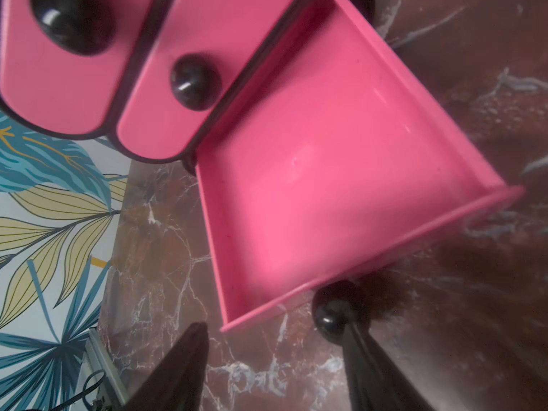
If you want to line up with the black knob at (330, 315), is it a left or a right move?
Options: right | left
right
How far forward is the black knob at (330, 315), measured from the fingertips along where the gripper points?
2.2 centimetres.
